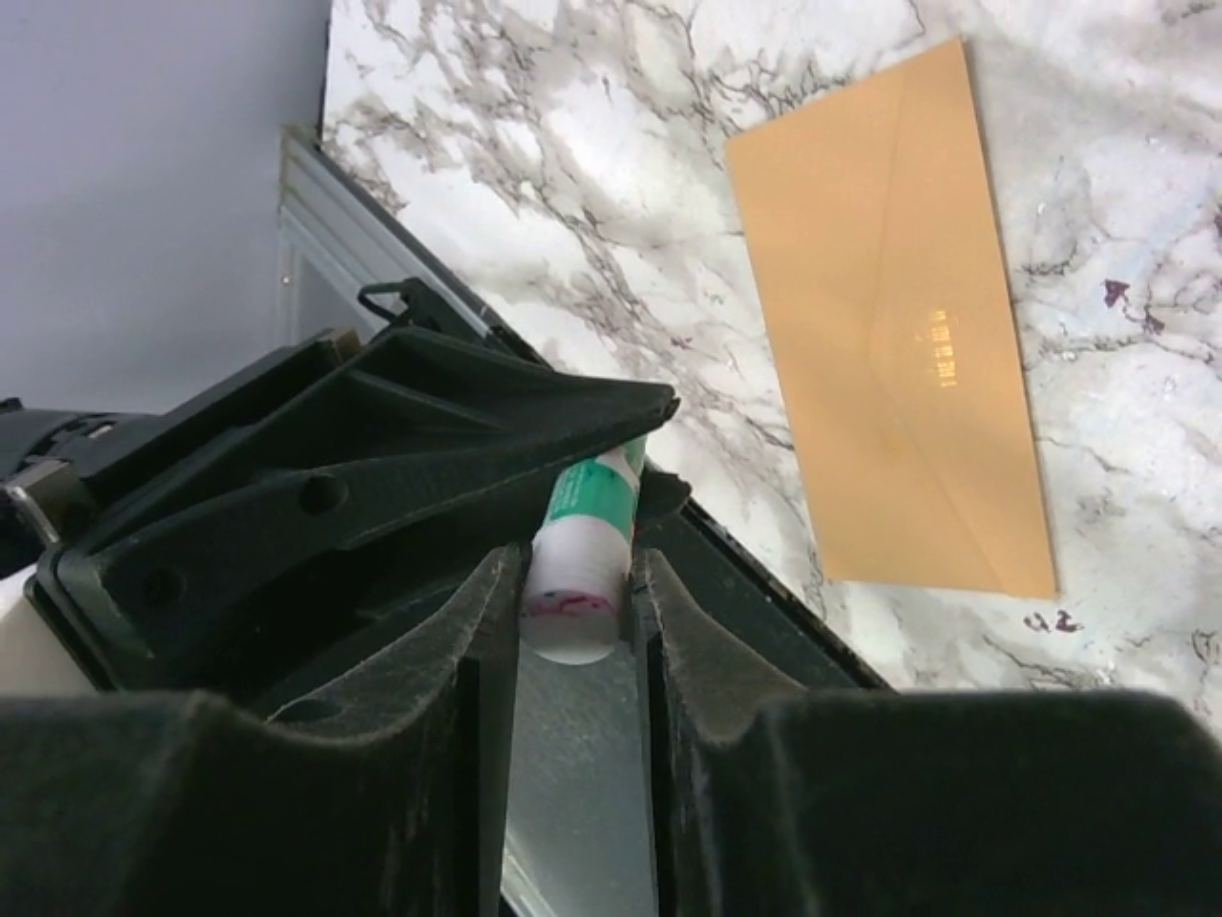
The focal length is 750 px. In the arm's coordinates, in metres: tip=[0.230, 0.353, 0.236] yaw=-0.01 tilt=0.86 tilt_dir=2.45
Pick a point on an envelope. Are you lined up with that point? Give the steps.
Envelope: pixel (863, 186)
Spot straight below the gripper: (970, 358)
Offset right in the picture ≈ -0.051 m
Offset up in the picture ≈ 0.064 m
Picture right, in the arm's axes = (cos(yaw), sin(yaw)) = (cos(-0.01), sin(-0.01)) = (1.000, -0.010)
Picture up, in the arm's axes = (-sin(yaw), cos(yaw)) = (0.010, 1.000)
Move = offset right × picture right + offset up × picture up = -0.051 × (1.000, -0.010) + 0.064 × (0.010, 1.000) = (-0.050, 0.065) m
Goal = tip + move = (0.230, 0.353) + (-0.050, 0.065) = (0.180, 0.418) m
Distance to move = √((-0.050)² + 0.065²) = 0.082 m
Lined up (within 0.02 m)? 0.082 ≥ 0.02, so no
